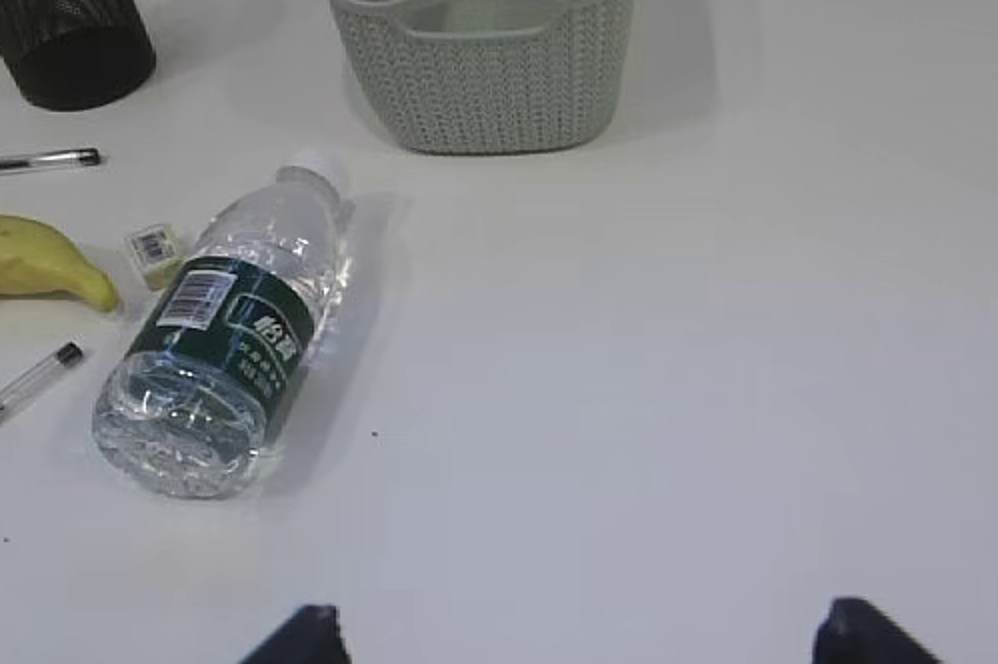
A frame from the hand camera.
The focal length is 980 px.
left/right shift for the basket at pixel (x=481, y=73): left: 1.5 inches
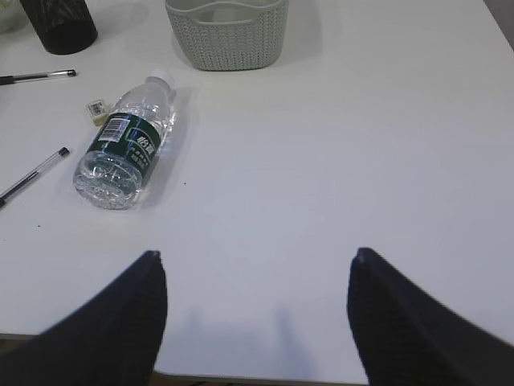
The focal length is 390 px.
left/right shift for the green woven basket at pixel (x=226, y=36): left: 1.0 inches
